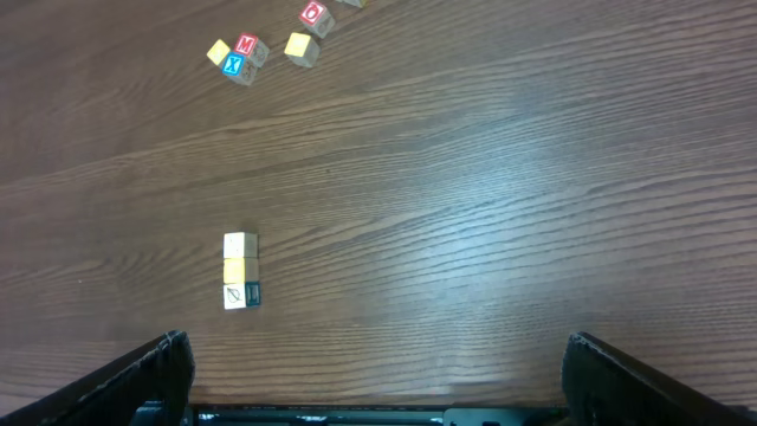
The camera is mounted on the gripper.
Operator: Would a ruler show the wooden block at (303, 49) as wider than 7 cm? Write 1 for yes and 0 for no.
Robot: 0
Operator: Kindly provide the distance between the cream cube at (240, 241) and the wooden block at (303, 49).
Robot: Best guess: 25.6 cm.
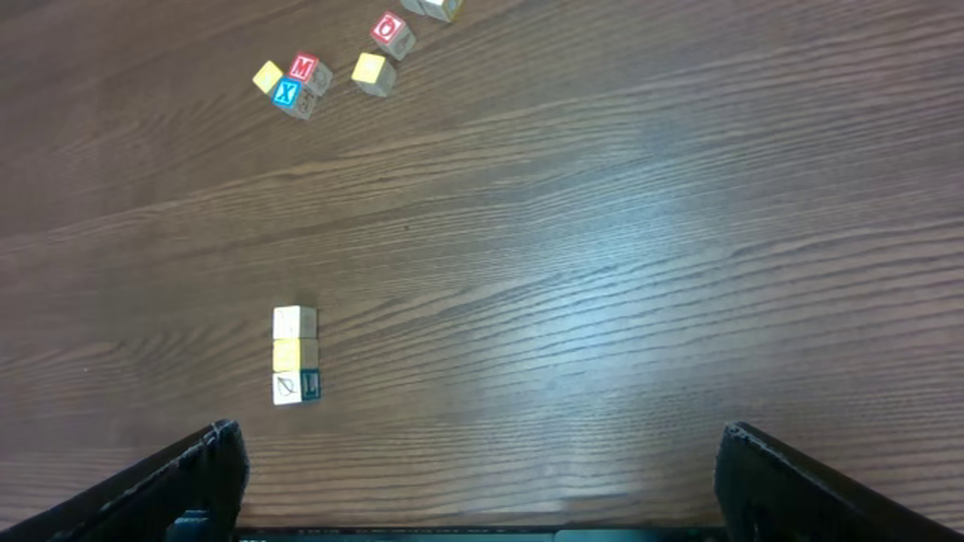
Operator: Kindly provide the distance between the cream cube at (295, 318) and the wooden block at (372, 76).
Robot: Best guess: 25.4 cm.
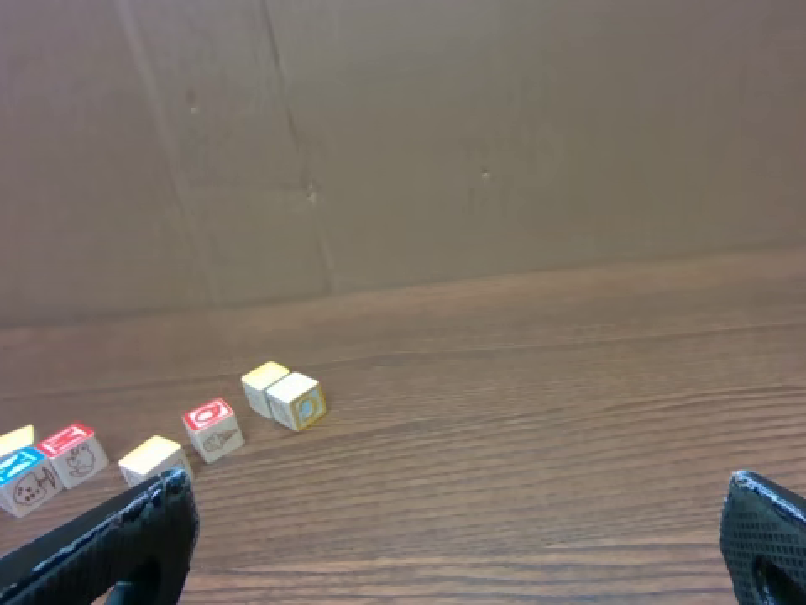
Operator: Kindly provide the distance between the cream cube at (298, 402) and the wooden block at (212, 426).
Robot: Best guess: 6.1 cm.
